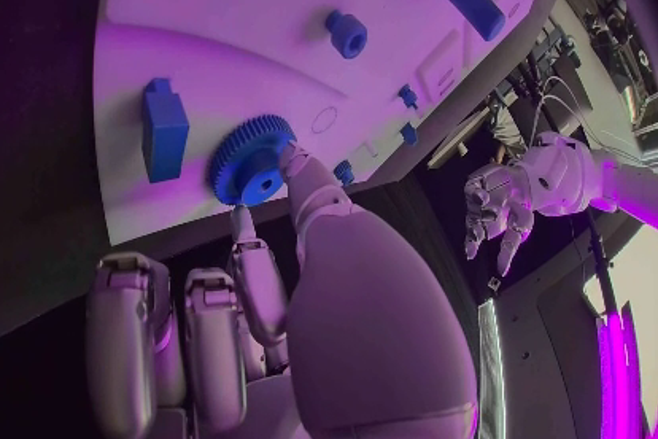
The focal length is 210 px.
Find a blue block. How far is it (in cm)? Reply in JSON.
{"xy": [162, 129], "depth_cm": 5.2}
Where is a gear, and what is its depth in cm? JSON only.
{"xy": [251, 158], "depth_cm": 11.6}
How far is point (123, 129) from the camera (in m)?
0.06
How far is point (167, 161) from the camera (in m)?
0.06
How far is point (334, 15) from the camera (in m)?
0.06
